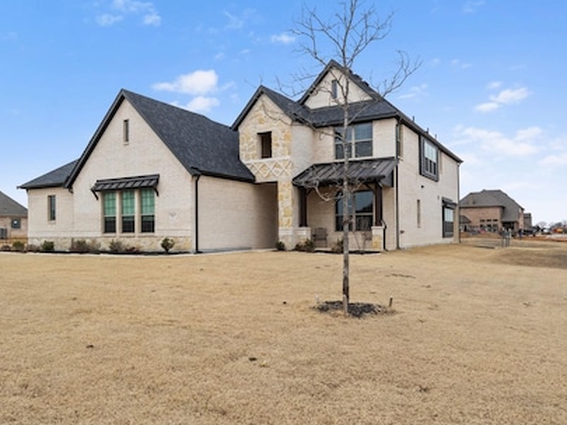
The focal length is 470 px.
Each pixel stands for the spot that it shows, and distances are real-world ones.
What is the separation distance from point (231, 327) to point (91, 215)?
1949 centimetres

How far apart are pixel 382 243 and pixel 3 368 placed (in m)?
19.3

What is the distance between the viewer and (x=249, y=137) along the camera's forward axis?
25.2m

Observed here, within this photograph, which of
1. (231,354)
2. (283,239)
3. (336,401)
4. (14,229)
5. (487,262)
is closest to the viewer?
(336,401)

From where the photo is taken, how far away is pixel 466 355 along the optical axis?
5667 mm

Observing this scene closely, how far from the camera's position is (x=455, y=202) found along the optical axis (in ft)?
125

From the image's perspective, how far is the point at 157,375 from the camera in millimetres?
4807

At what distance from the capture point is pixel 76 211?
959 inches

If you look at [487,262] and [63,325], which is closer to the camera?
[63,325]

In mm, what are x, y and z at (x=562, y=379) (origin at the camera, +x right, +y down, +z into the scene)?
(2826, 1708, 4967)

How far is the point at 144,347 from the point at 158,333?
705mm

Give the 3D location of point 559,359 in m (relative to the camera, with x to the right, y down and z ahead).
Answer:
(3.17, 1.71, 5.63)

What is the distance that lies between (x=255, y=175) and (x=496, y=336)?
1917 cm

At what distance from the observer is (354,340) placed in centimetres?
630

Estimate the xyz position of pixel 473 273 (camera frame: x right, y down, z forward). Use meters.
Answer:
(5.85, 1.89, 14.88)

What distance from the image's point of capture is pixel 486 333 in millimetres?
6803

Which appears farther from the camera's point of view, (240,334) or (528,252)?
(528,252)

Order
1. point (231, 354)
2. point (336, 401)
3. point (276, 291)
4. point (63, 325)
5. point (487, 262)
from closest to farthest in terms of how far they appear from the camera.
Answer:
point (336, 401) → point (231, 354) → point (63, 325) → point (276, 291) → point (487, 262)

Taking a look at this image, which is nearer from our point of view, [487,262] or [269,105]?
[487,262]

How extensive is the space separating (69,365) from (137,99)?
19741mm

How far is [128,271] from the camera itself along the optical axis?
14.1 m

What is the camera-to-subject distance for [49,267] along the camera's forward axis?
599 inches

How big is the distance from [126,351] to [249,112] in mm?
20690
